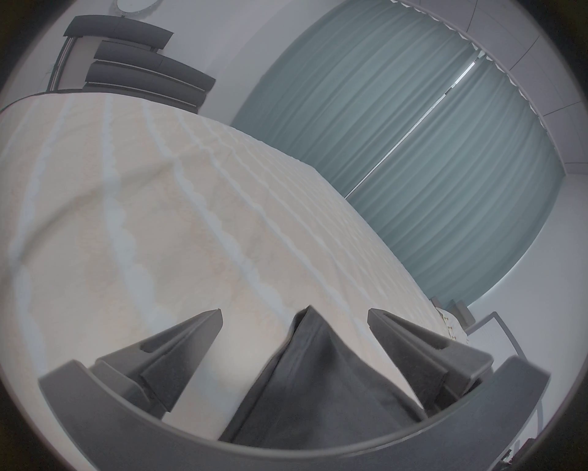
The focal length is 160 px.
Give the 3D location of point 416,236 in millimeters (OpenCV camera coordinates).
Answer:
(1064, 5, 1158)

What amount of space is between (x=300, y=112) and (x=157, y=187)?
5.783 feet

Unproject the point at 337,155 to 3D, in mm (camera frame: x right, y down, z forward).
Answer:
(406, -730, 1321)

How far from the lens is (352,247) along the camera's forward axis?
37.1 centimetres

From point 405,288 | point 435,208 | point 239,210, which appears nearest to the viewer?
point 239,210

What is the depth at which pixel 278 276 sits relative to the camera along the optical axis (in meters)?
0.15

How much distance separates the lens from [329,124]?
4.225 feet

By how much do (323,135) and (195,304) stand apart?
5.356ft

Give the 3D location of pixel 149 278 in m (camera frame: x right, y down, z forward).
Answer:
(-0.085, 0.025, 0.072)

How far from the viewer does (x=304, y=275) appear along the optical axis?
176mm

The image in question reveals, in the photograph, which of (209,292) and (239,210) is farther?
(239,210)

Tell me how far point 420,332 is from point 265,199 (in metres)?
0.23

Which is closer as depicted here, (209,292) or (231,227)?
(209,292)

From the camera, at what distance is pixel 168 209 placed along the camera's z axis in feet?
0.36

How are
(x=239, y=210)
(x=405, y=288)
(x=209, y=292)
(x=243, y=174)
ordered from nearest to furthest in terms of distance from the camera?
1. (x=209, y=292)
2. (x=239, y=210)
3. (x=243, y=174)
4. (x=405, y=288)

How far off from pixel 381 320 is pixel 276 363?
0.239ft

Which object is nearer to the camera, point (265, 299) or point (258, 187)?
point (265, 299)

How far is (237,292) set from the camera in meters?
0.11

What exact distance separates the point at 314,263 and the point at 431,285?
1672 mm

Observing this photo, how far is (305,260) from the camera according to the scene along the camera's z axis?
19.9 centimetres

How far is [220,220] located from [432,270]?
1.71 m

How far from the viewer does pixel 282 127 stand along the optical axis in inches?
58.95

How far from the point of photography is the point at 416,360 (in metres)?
0.04
